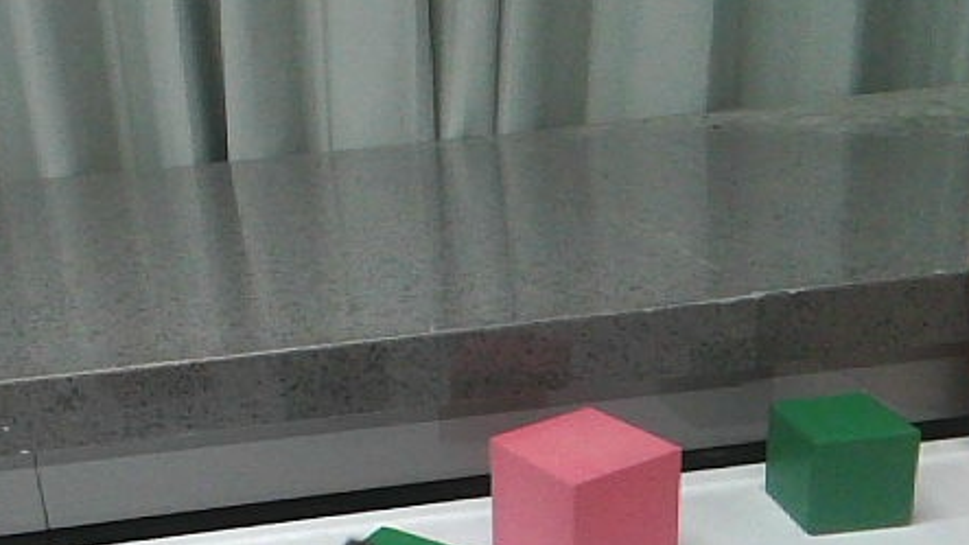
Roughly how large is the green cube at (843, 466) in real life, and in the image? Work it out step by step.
Physical size: about 6.6 cm
Endpoints: (843, 395), (843, 530)
Size in pixels = 530 - 395 = 135 px
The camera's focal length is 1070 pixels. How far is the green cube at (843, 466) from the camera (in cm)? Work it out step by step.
Distance from the camera = focal length * physical size / size in pixels = 1070 * 6.6 / 135 = 52.3 cm
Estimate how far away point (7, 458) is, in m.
0.54
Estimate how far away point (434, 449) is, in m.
0.57
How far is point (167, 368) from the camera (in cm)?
52.5
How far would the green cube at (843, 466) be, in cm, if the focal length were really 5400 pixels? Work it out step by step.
Distance from the camera = focal length * physical size / size in pixels = 5400 * 6.6 / 135 = 264.0 cm
